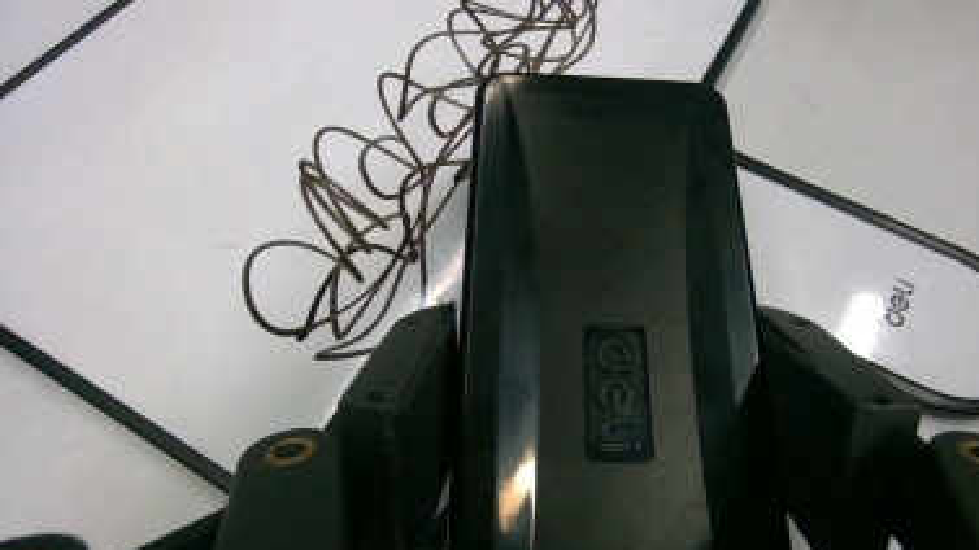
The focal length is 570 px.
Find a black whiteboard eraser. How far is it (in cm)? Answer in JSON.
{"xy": [603, 322], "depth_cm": 8.2}
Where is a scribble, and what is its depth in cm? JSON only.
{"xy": [390, 195], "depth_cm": 13.5}
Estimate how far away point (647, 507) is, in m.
0.073
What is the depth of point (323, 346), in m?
0.119
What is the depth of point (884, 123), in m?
0.154
